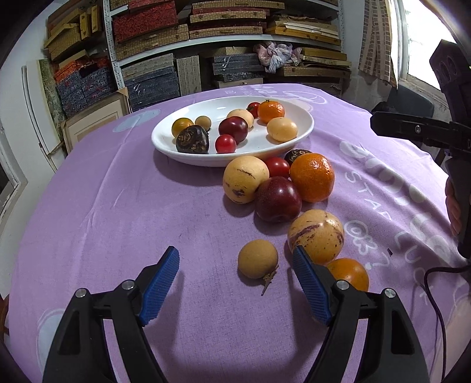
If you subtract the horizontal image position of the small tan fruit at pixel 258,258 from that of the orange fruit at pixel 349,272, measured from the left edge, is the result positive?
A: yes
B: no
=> A
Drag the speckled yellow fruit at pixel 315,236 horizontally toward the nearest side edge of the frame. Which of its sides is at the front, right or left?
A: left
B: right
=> B
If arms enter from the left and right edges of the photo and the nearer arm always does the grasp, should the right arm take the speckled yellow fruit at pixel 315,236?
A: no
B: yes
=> B
